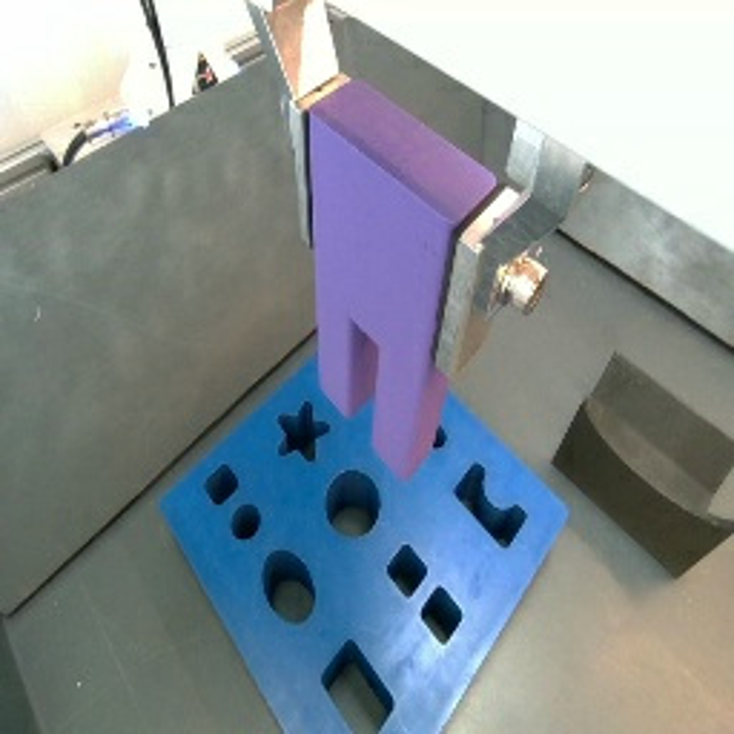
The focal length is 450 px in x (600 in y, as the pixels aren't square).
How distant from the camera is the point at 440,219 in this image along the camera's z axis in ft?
0.37

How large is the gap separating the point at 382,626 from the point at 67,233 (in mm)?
331

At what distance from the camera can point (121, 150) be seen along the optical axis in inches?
14.69

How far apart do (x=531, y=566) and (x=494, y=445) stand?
7.7 cm

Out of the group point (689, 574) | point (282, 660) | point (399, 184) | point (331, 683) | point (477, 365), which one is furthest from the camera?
point (477, 365)

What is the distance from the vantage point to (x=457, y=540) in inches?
13.16

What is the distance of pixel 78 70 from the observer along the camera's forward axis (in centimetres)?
61.2

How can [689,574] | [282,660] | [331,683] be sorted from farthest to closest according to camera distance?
[689,574], [331,683], [282,660]

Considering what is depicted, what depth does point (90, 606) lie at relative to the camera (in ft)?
1.17

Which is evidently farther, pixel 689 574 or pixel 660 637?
pixel 689 574

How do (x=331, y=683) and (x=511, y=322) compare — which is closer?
(x=331, y=683)

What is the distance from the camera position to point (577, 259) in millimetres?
559

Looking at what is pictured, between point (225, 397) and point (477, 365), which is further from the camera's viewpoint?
point (477, 365)

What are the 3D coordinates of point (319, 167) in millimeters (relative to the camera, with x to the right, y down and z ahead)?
(-12, -47, 139)

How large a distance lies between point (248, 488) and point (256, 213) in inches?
8.42

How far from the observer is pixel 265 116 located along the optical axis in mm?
446

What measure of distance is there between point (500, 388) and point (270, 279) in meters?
0.25

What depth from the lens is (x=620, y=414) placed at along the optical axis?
44.0 cm

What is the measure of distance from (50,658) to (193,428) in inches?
6.65

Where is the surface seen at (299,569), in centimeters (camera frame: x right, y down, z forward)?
(-4.5, 11.3, 34.1)

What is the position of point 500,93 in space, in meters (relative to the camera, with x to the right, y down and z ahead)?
(0.024, -0.036, 0.077)

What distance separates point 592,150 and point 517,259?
0.156 ft

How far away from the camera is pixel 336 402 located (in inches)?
7.96
